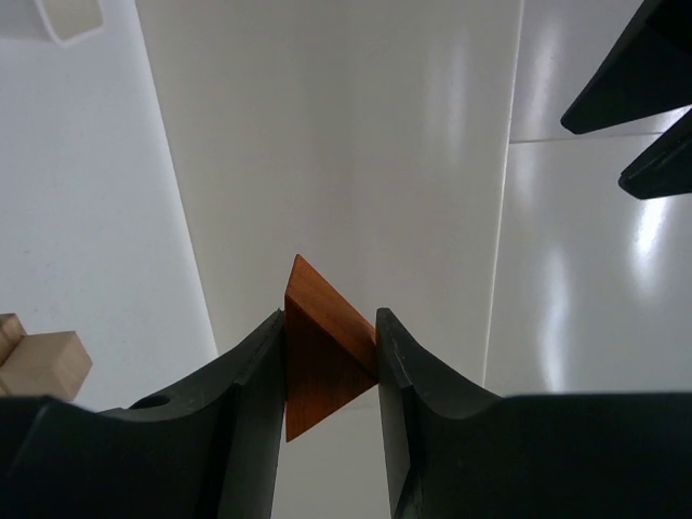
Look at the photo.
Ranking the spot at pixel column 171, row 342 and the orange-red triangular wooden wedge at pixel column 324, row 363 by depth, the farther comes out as the spot at pixel column 171, row 342.
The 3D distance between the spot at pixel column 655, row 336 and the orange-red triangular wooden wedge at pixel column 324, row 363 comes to 1071 mm.
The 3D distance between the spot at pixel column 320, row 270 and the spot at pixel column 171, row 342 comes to 288 mm.
